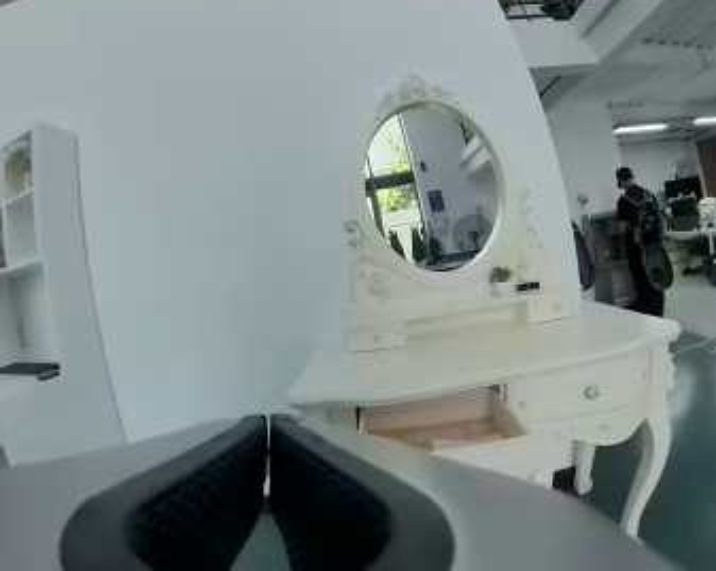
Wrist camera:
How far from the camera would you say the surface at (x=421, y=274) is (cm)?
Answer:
107.0 centimetres or so.
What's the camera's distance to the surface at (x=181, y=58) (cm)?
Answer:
The surface at (x=181, y=58) sits about 100.9 centimetres away.
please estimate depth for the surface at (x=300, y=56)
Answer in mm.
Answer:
That's 1023 millimetres.
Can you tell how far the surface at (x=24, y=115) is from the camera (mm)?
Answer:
The depth is 980 millimetres.
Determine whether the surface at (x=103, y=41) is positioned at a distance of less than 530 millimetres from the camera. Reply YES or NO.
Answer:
NO.
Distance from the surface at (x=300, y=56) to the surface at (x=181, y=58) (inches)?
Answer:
Around 20.8 inches.
